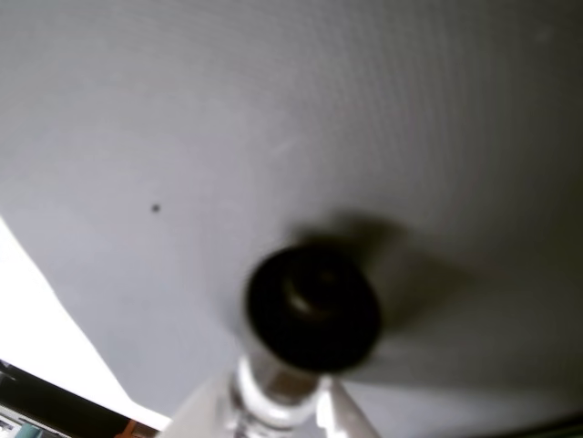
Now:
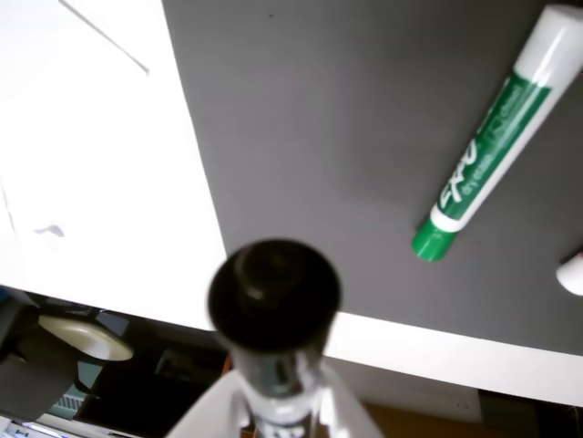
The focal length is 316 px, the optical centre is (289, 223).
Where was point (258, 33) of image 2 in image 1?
[129, 231]
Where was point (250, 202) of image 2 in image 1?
[139, 359]
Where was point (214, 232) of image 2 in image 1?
[97, 361]
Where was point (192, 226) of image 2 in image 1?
[68, 347]
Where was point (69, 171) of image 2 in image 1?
out of view
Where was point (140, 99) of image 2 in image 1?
out of view
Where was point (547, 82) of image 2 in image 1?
out of view
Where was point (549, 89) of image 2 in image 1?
out of view
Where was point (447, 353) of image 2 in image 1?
out of view
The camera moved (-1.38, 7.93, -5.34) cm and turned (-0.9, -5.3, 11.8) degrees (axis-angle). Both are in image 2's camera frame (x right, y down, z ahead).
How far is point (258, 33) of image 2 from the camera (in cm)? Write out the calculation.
Same point in image 1: (129, 231)
Lens distortion: small
Corrected for the turn = (129, 231) rotated by (0.9, 5.3, -11.8) degrees = (168, 254)
Parallax in y = 254 - 33 = 221 px
Pixels from centre = 254 - 223 = 31 px
Depth = (focal length · move down - pixels from centre · move ahead) / parallax = (316 · 7.93 - 31 · (-5.34)) / 221 = (2505.88 - (-165.54)) / 221 = 2671.42 / 221 = 12.1 cm
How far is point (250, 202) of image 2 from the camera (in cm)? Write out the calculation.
Same point in image 1: (139, 359)
Lens distortion: small
Corrected for the turn = (139, 359) rotated by (0.9, 5.3, -11.8) degrees = (203, 372)
Parallax in y = 372 - 202 = 170 px
Pixels from centre = 372 - 223 = 149 px
Depth = (focal length · move down - pixels from centre · move ahead) / parallax = (316 · 7.93 - 149 · (-5.34)) / 170 = (2505.88 - (-795.66)) / 170 = 3301.54 / 170 = 19.4 cm
